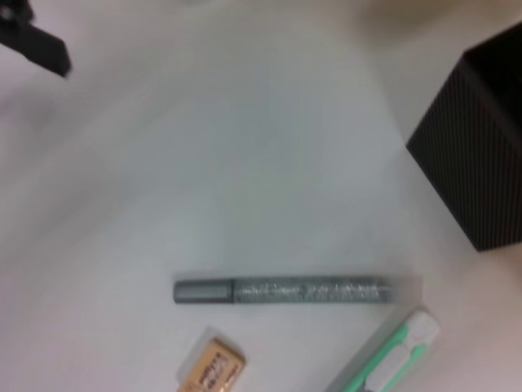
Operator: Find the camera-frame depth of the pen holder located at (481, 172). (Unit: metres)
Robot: Estimated at 0.210 metres.
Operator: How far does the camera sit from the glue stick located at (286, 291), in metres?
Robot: Approximately 0.261 metres.
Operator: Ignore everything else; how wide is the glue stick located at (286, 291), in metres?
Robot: The glue stick located at (286, 291): about 0.014 metres.
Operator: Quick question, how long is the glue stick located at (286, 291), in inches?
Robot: Best guess, 4.6 inches.
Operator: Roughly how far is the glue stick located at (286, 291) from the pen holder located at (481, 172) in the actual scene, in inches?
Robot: roughly 4.4 inches
